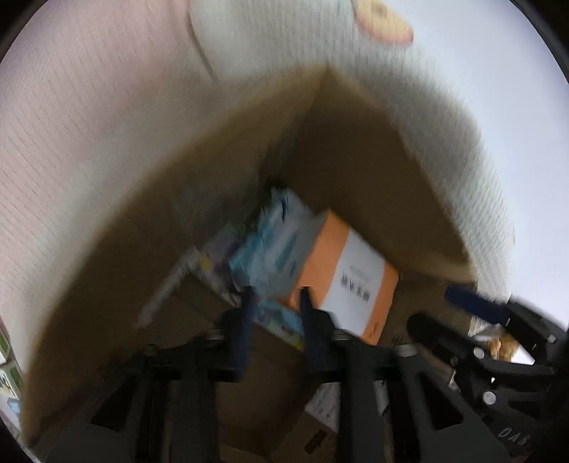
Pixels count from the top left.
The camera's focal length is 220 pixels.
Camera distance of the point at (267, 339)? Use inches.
8.7 in
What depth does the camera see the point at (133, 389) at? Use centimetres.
5.0 cm
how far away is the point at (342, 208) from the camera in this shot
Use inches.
8.0 in
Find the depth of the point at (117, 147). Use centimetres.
18.4 cm
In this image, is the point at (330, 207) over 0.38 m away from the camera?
no
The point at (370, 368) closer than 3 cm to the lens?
no
